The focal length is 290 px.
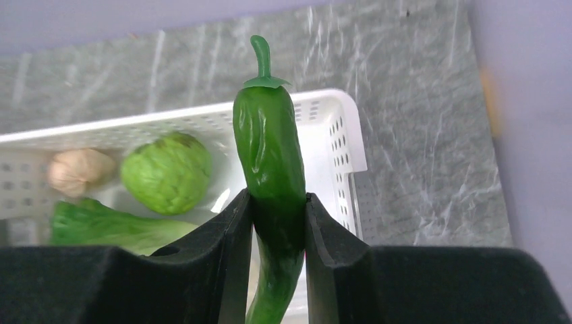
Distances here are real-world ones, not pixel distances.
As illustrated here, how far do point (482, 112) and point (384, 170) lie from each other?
12.0cm

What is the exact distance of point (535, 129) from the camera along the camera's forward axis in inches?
11.82

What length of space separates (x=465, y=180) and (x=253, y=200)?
25.7 centimetres

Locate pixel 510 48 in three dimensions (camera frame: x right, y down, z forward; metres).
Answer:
(0.232, -0.119, 0.306)

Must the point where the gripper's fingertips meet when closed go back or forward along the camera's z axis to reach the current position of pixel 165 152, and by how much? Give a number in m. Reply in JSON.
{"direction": "forward", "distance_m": 0.087}

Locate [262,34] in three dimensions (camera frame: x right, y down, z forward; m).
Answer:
(-0.031, -0.134, 0.311)

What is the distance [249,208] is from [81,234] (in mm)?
193

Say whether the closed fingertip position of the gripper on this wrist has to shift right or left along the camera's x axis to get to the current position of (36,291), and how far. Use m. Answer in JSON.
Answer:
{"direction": "left", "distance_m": 0.021}

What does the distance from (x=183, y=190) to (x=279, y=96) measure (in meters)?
0.157

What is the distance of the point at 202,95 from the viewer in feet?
1.013

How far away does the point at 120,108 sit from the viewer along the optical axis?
310 millimetres

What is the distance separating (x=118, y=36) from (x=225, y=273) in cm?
33.6

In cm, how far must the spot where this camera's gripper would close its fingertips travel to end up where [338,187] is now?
14.2

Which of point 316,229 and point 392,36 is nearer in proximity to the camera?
point 316,229

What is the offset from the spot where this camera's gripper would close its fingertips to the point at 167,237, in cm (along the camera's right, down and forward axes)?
(-9.8, 4.6, 9.5)

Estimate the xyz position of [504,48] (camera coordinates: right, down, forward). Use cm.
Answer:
(22.6, -11.9, 30.6)

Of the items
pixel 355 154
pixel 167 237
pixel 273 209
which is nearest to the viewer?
pixel 273 209

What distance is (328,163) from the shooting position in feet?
0.979

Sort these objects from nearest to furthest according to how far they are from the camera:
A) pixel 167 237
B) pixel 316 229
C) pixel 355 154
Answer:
pixel 316 229
pixel 355 154
pixel 167 237

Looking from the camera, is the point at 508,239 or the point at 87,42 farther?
the point at 87,42

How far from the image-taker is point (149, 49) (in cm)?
31.3

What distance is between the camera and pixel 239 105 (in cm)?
12.0

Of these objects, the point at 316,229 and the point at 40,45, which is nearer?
the point at 316,229

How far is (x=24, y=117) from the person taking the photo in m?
0.312

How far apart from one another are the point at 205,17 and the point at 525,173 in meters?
0.374

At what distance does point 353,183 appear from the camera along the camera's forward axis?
0.227 metres

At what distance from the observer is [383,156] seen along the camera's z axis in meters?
0.300
